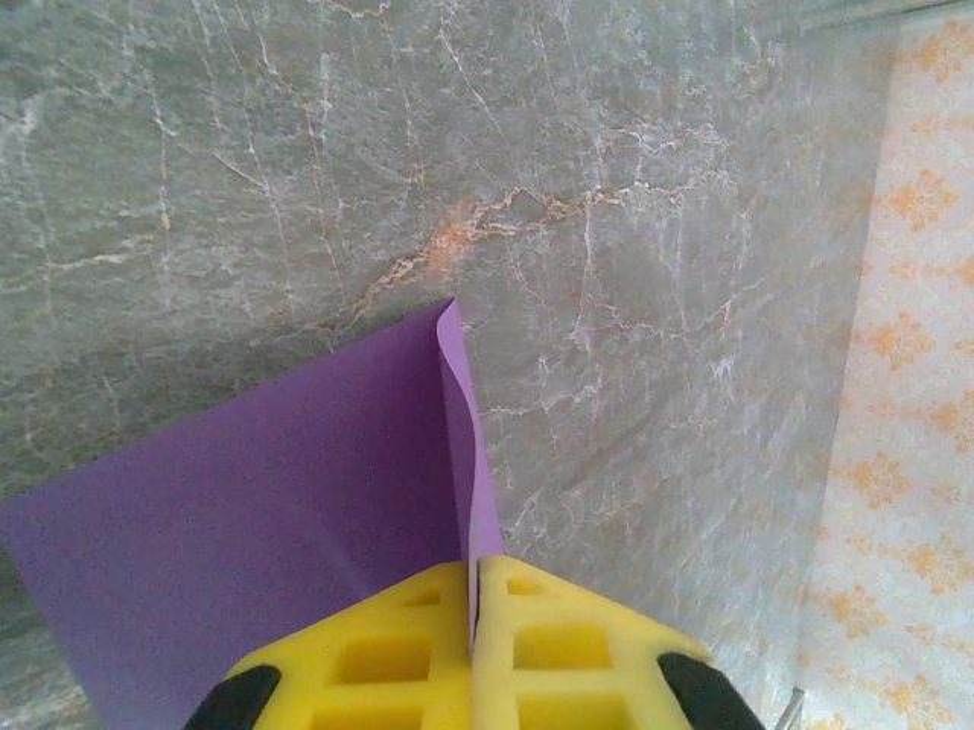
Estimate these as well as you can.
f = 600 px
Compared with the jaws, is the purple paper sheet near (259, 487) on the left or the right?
Left.

